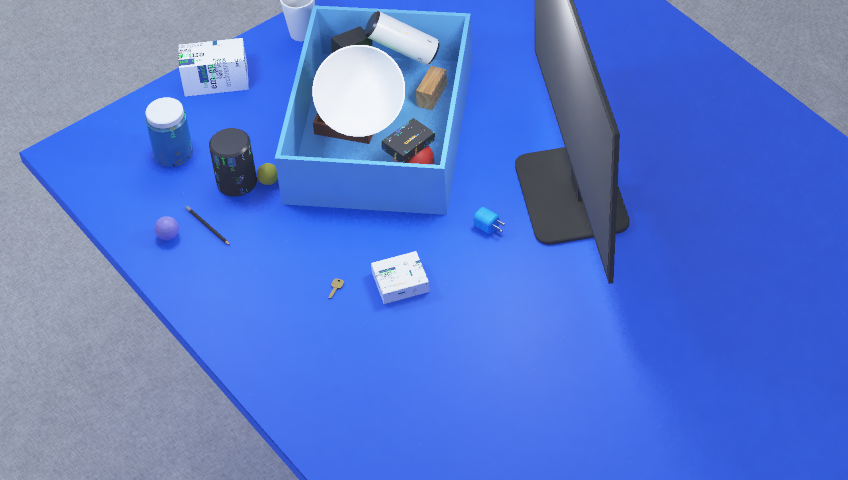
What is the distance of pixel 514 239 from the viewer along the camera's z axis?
3.232 m

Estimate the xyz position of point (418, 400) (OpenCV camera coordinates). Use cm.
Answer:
(-0.9, 26.3, 301.4)

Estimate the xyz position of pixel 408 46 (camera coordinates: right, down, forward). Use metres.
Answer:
(-0.029, -0.357, 3.391)

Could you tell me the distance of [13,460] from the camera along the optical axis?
4090mm

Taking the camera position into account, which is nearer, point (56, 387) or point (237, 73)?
point (237, 73)

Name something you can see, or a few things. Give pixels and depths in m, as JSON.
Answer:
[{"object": "monitor", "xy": [590, 138], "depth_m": 2.982}]

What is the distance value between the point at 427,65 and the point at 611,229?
0.732 m

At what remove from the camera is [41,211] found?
458.0cm

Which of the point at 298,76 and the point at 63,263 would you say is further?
the point at 63,263

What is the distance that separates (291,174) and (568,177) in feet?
1.633

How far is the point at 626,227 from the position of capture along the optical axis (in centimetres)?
322.6

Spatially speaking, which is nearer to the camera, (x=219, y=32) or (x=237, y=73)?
(x=237, y=73)

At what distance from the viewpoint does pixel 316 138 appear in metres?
3.415

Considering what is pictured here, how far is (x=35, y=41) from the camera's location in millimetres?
4993

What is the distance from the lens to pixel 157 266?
127.26 inches

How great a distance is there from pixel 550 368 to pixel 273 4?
2.263 m

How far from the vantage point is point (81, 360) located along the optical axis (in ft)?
13.992

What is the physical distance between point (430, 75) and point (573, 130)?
0.416 meters
